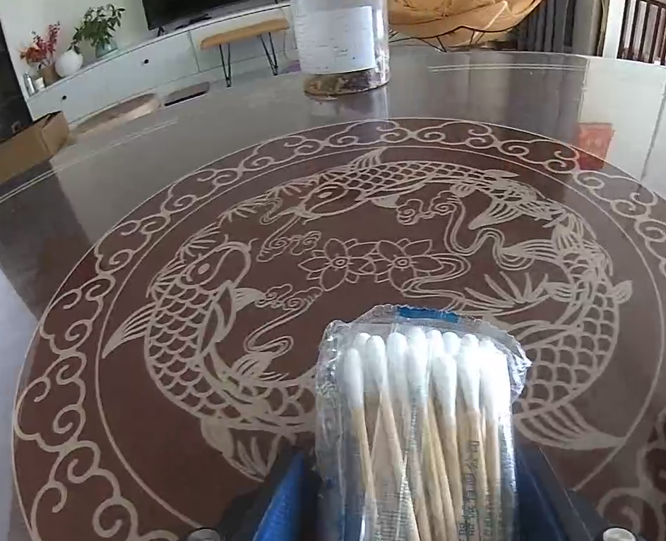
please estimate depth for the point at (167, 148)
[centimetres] 34.0 centimetres
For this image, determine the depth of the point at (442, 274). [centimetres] 17.5 centimetres
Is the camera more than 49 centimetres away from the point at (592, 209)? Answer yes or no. No
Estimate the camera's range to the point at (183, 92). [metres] 2.361 metres
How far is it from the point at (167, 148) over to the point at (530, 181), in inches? 11.0 inches
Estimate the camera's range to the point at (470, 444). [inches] 3.7 inches
